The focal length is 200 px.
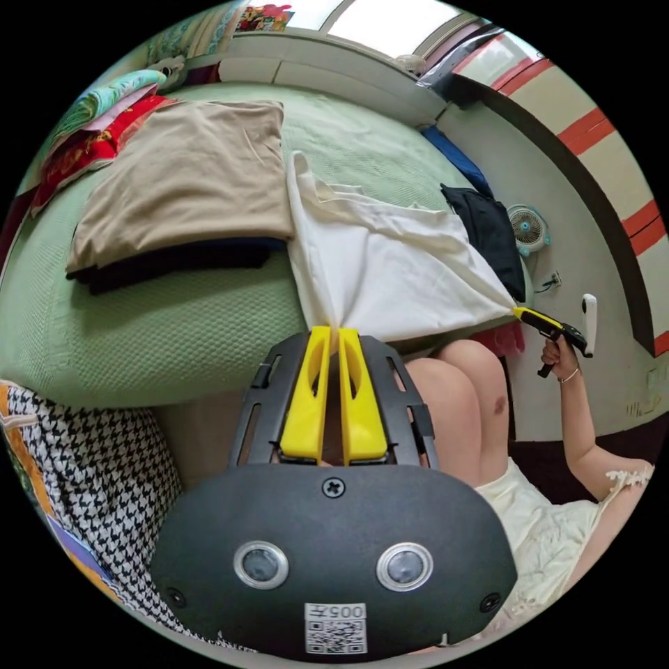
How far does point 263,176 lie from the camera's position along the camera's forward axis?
0.223 meters

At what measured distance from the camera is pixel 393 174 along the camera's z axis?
17.97 inches

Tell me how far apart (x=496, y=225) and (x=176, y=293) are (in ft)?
2.899

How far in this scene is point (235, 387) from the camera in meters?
0.253

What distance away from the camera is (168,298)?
193 mm

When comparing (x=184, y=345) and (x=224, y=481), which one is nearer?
(x=224, y=481)

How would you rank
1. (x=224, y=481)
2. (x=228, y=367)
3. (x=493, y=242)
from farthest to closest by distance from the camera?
(x=493, y=242) > (x=228, y=367) > (x=224, y=481)

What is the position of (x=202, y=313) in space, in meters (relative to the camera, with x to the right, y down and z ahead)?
(-0.172, -0.034, 0.212)

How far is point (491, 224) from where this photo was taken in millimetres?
481

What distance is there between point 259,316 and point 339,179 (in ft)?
1.167

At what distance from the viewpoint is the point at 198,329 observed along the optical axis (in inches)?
8.21

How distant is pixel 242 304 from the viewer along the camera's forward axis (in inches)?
9.40

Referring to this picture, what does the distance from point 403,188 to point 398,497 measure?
646 mm

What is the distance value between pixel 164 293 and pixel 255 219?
15.4 centimetres

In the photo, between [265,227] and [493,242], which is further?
[493,242]

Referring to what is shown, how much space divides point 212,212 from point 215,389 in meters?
0.233

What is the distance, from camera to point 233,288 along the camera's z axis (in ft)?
0.773

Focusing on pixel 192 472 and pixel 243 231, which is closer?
pixel 243 231

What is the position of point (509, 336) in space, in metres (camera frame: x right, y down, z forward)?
(1.128, -0.025, 1.018)

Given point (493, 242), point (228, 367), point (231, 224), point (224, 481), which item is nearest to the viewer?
point (224, 481)

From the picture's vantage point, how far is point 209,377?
0.739 feet

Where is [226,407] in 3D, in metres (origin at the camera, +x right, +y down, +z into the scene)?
(-0.421, 0.248, 0.638)
